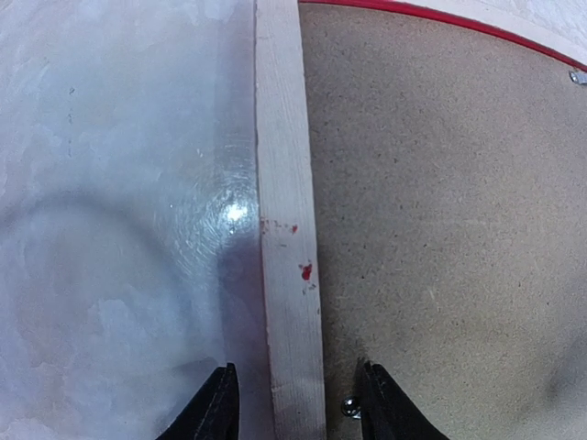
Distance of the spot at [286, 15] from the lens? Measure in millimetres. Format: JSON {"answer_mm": 96}
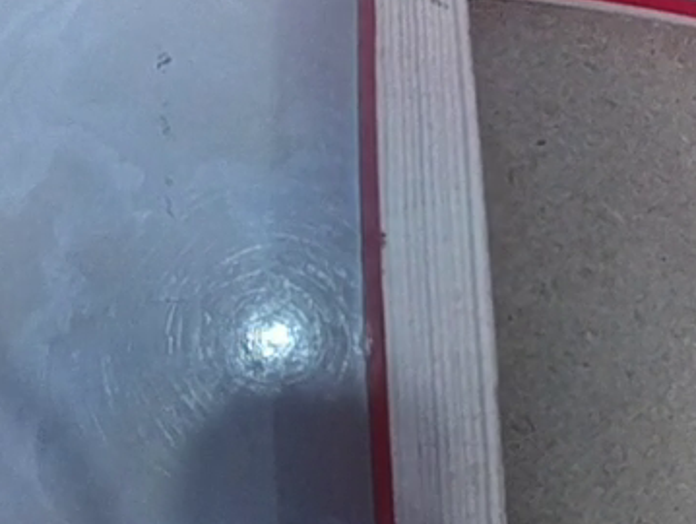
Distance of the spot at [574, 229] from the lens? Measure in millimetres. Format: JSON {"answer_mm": 107}
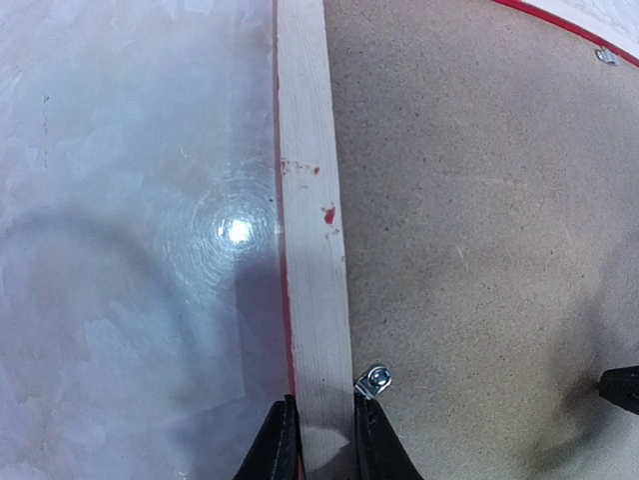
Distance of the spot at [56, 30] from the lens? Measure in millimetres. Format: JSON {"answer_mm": 98}
